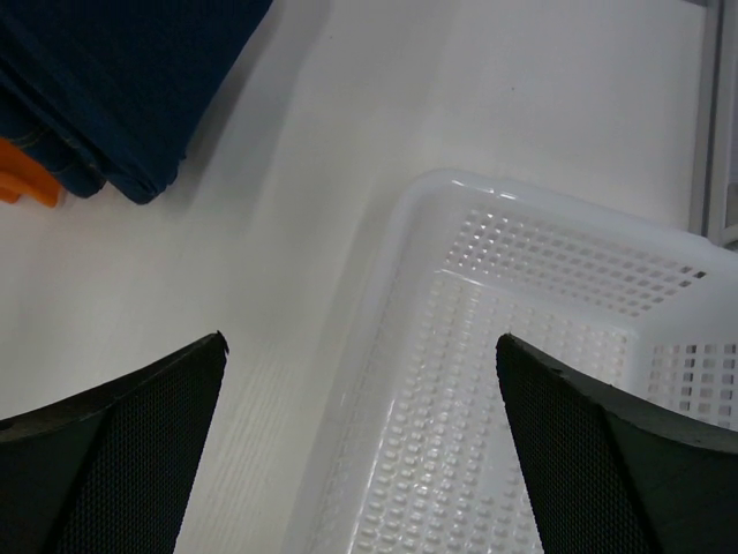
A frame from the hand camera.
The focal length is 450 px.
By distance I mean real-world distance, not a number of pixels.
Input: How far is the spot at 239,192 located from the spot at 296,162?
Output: 0.057 metres
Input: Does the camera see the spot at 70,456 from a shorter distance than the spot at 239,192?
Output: Yes
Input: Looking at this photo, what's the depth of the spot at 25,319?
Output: 0.362 metres
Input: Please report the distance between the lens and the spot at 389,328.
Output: 0.373 metres
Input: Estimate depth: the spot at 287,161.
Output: 0.404 metres
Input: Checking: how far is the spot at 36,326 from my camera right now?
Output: 0.361 metres
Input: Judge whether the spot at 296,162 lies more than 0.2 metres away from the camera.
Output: Yes
